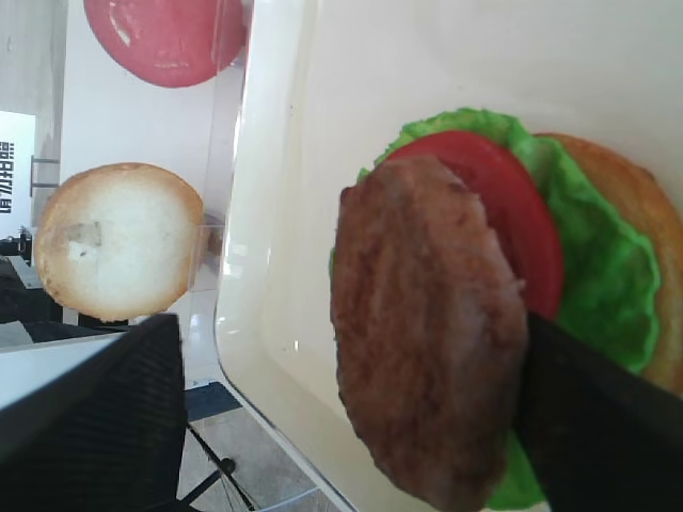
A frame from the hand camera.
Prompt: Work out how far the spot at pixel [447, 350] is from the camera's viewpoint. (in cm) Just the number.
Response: 10.7

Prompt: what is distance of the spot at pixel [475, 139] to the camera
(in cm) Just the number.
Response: 14.9

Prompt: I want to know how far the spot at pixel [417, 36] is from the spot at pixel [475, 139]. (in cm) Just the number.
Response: 7.3

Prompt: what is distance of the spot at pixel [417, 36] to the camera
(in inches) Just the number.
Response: 7.9

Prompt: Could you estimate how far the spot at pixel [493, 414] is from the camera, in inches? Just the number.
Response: 4.1

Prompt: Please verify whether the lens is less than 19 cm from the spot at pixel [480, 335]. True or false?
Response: True.

